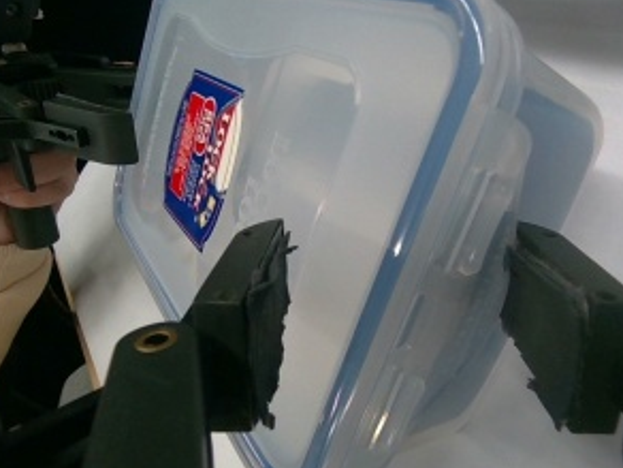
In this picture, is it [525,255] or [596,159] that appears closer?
[525,255]

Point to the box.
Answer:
[331, 189]

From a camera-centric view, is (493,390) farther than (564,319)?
Yes

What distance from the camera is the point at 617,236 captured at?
0.132m

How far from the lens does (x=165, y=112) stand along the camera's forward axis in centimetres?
22.9

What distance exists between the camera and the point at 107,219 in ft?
1.364

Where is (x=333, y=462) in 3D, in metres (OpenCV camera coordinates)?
(0.005, 0.053, 0.108)

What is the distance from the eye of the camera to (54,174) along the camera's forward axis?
10.82 inches

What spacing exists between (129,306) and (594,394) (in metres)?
0.317

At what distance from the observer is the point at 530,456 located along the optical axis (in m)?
0.131

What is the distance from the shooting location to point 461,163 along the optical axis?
0.072m

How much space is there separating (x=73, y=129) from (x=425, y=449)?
190mm

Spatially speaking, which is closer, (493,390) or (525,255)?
(525,255)

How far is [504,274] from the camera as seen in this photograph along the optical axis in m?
0.092

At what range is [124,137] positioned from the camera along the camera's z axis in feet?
0.692

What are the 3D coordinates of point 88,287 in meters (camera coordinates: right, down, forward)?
(-0.179, 0.043, 0.393)

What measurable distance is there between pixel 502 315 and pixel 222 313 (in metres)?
0.056

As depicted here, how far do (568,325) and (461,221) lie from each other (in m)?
0.023
